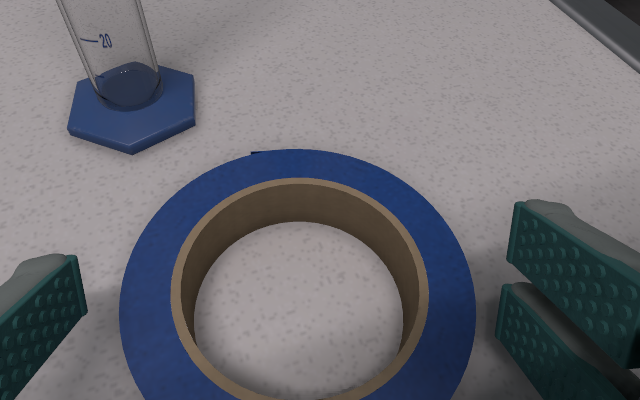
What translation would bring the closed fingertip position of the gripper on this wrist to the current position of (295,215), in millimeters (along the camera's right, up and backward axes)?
(-4, 16, -54)

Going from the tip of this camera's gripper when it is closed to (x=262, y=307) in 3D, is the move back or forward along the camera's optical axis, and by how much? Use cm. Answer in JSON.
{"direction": "forward", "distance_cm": 3.4}

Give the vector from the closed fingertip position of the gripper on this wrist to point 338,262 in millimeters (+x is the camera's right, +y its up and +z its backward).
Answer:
(13, -3, -47)

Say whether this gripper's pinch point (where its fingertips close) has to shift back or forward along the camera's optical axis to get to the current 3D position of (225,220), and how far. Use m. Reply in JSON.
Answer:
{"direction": "forward", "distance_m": 0.035}

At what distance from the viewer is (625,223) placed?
196mm

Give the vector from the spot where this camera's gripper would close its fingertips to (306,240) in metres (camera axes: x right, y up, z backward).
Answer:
(0.001, 0.006, -0.053)

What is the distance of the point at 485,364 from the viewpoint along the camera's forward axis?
155 millimetres

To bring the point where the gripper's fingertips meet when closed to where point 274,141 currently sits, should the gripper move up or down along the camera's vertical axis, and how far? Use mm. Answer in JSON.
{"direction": "up", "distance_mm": 50}

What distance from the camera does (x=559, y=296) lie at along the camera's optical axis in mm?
105

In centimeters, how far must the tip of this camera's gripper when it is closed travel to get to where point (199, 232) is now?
4.3

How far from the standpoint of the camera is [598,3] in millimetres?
311

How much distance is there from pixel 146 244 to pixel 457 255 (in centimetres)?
10.4

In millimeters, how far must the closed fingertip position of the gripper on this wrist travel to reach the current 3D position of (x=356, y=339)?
44

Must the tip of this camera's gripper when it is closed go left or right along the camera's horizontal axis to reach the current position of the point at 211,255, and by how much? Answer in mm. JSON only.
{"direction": "left", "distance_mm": 35}

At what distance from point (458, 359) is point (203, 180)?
10.5cm

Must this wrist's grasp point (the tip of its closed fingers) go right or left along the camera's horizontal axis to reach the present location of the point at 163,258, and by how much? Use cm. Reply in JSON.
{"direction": "left", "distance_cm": 4.5}

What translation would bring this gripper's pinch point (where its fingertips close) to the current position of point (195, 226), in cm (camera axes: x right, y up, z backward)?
(-3.6, 1.3, -2.4)

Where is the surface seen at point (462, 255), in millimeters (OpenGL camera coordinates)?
(49, -19, -152)

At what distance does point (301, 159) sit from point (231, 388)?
8.7cm

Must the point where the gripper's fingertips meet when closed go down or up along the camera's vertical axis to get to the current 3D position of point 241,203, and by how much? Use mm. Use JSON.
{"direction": "up", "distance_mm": 21}
